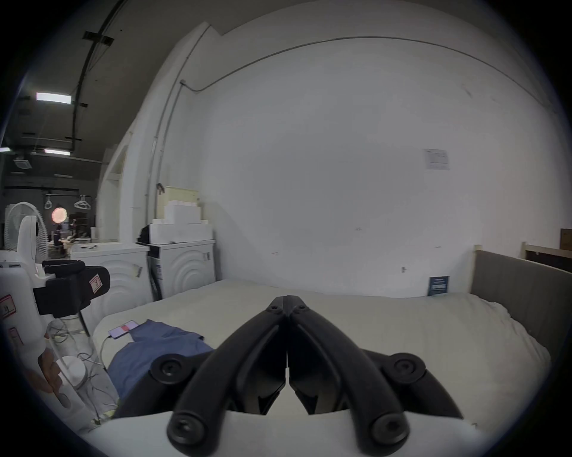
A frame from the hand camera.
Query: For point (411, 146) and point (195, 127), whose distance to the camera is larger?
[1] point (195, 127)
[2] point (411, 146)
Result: 1
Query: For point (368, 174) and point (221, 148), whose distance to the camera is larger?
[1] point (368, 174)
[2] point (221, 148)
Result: 2
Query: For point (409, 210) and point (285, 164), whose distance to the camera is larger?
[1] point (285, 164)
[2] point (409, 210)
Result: 1
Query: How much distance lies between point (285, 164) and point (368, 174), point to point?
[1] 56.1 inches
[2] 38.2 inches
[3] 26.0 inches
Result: 3
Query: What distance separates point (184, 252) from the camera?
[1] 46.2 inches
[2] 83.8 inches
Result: 1
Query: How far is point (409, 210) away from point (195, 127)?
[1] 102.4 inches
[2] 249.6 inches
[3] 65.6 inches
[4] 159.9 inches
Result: 1
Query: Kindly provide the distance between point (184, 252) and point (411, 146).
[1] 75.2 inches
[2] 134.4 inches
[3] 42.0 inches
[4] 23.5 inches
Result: 1
